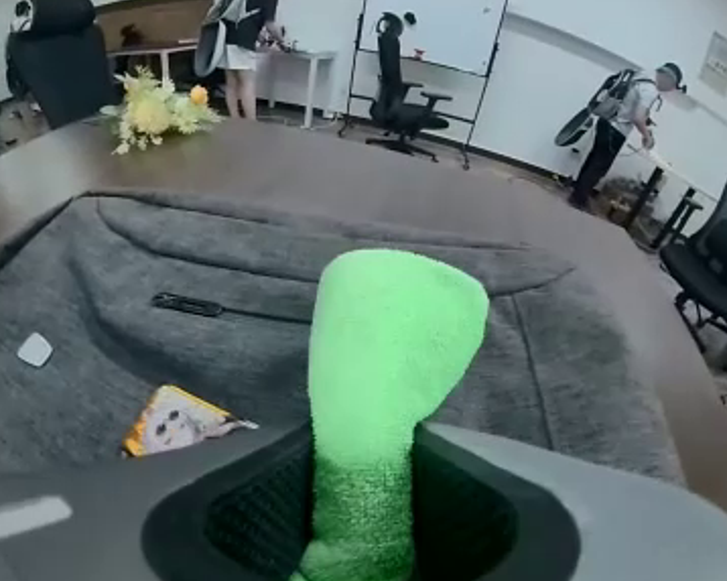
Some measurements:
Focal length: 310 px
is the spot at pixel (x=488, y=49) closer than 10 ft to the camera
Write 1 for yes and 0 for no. 1
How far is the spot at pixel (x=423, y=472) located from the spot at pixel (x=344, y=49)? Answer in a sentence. I'd say 11.5 ft.
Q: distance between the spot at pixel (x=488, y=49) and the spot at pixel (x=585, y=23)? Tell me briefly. Just about 3.2 ft.
